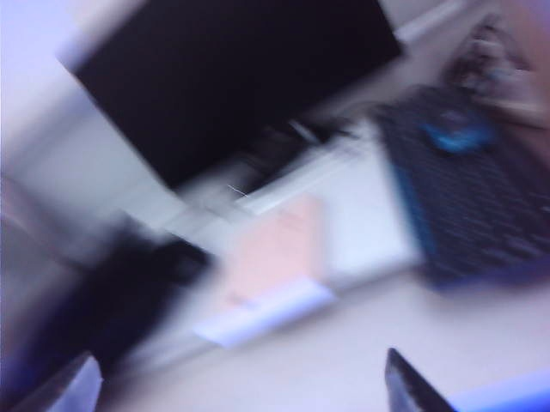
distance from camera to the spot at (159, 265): 65.5cm
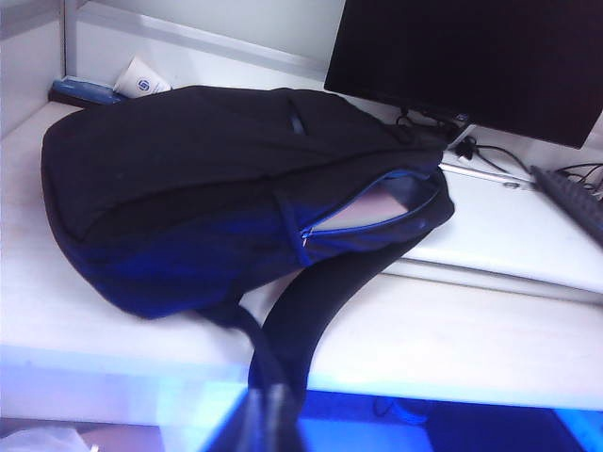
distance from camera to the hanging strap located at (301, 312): 42.1cm
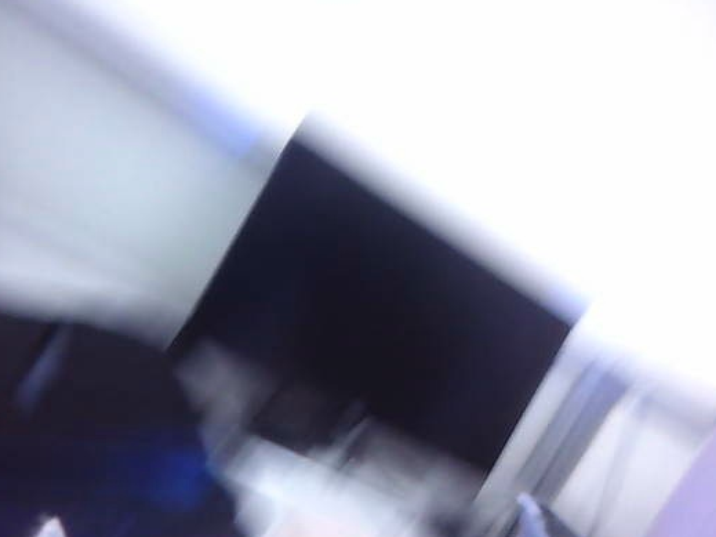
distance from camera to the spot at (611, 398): 115.2cm
